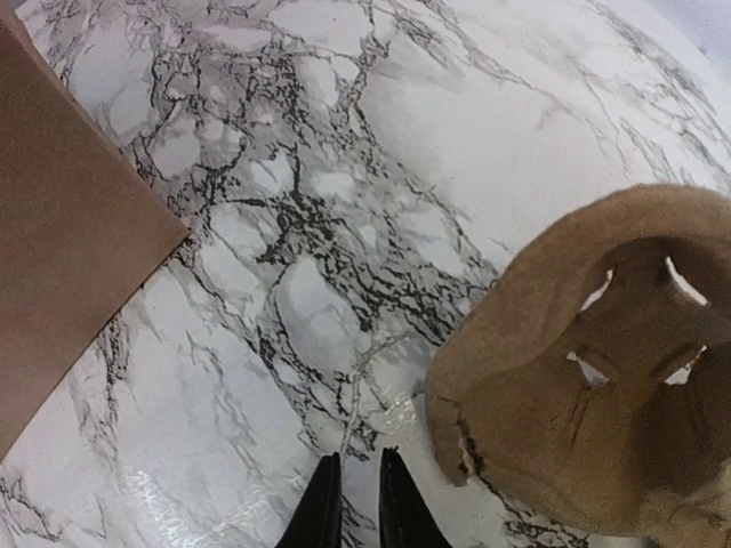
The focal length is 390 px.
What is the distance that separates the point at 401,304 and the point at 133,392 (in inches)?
3.88

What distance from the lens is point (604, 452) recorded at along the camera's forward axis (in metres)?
0.097

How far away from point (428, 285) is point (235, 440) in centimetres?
8.1

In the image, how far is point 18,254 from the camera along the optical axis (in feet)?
0.245

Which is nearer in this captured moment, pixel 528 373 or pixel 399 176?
pixel 528 373

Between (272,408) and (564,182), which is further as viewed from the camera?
(564,182)

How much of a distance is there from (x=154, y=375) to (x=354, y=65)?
0.150 meters

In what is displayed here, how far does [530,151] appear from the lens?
0.147 meters

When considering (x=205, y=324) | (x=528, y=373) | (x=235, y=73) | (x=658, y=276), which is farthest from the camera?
(x=235, y=73)

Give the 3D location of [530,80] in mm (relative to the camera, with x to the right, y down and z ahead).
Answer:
(83, -90, 160)

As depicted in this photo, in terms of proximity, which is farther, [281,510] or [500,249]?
[500,249]

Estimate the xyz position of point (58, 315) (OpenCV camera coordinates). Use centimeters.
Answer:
(-9.4, 1.4, 10.0)

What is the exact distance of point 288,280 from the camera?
0.430 feet

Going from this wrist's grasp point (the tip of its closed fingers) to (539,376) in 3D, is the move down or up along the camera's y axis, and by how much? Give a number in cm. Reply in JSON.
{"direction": "up", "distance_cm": 2.0}

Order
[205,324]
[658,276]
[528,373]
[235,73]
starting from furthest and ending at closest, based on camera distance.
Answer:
[235,73] > [205,324] > [528,373] > [658,276]

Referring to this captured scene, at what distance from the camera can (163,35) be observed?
0.171 meters

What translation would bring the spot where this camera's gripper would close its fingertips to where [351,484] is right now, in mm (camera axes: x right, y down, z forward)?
(-3, 15, 18)

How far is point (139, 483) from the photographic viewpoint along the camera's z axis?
109 millimetres

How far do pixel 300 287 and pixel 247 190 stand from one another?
0.141 feet

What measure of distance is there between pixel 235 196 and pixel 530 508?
0.153 m

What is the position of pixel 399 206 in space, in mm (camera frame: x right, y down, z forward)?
(15, -23, 139)

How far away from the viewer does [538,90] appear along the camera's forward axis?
0.519 feet

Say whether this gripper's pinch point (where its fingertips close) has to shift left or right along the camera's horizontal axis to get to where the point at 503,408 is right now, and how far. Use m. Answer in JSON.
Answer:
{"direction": "right", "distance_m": 0.041}

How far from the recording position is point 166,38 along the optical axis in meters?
0.170

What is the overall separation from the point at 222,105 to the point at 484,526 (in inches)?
7.51

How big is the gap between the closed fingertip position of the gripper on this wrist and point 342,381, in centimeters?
3.3

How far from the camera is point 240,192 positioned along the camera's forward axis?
141mm
